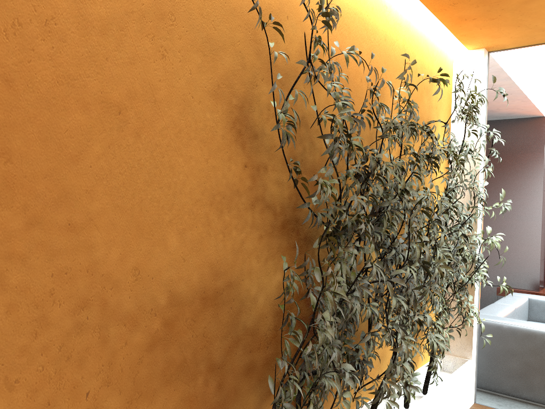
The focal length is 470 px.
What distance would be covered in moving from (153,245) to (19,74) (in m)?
0.66

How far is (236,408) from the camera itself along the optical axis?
6.50 feet

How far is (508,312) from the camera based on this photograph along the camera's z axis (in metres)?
4.73

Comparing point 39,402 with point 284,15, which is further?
point 284,15

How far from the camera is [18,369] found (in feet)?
4.18

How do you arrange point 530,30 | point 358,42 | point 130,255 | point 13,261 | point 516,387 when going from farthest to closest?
1. point 516,387
2. point 530,30
3. point 358,42
4. point 130,255
5. point 13,261

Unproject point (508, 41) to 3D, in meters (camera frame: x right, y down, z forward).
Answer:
(1.88, -1.30, 3.77)

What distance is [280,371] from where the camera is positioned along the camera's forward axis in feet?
7.28

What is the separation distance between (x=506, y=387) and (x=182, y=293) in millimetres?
3649

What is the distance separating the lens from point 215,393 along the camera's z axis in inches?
73.9

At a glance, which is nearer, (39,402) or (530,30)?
(39,402)

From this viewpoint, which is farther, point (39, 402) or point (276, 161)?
point (276, 161)

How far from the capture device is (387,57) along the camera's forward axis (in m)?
3.04

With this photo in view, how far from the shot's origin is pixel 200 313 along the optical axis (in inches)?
70.9

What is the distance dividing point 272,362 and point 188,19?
1498 mm

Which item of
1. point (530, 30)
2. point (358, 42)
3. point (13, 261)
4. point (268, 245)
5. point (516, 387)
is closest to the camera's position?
point (13, 261)

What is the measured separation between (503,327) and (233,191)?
337 cm

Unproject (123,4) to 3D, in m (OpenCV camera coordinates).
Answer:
(-0.47, -0.63, 1.50)

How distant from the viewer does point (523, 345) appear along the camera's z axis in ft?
13.4

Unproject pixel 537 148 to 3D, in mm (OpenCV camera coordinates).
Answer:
(3650, -765, 6493)

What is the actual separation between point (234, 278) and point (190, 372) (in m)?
0.40

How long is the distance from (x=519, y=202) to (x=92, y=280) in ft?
21.5

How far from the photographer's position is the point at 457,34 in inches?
144
